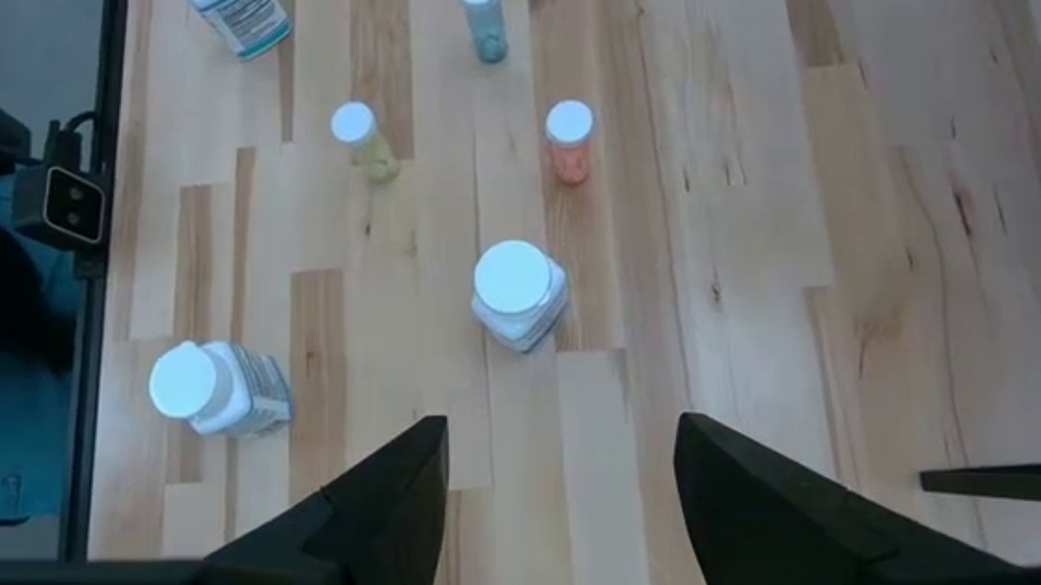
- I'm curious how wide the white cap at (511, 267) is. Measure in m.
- 0.038 metres
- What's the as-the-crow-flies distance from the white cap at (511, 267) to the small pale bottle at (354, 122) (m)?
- 0.145 metres
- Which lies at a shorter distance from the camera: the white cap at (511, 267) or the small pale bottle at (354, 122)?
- the white cap
